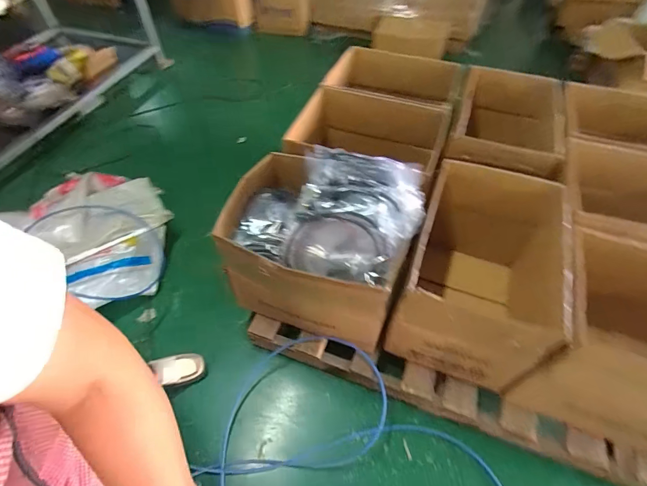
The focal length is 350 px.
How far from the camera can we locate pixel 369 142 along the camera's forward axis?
4.582 feet

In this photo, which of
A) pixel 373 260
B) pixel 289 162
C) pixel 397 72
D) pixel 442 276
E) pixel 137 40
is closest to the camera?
pixel 373 260

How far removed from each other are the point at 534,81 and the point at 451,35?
1.24 meters

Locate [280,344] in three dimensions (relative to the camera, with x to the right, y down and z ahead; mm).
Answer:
(-138, 330, 1139)

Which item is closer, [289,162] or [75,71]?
[289,162]

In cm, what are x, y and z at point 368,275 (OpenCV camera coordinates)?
(11.2, 8.2, 87.8)

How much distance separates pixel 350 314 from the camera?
3.113 feet

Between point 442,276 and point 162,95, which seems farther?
point 162,95

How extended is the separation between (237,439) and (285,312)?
1.375 feet

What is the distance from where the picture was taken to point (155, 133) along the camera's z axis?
2100mm

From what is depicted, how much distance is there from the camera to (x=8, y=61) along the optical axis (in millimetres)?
1986

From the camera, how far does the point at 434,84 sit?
1487mm

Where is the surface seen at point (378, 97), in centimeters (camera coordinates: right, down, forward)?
(20.1, -53.7, 129.6)

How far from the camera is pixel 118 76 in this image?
2218mm

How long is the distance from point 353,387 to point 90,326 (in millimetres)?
1020

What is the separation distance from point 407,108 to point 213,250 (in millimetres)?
912

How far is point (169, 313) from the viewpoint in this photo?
1.31 meters

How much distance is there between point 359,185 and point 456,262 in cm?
59.8

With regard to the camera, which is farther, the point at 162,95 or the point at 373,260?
the point at 162,95

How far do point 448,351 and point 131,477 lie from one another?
829 mm

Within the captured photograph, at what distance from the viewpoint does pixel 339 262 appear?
0.88m

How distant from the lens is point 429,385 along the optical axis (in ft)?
3.49

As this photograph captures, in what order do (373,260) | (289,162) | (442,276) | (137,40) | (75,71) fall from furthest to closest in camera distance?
(137,40)
(75,71)
(442,276)
(289,162)
(373,260)
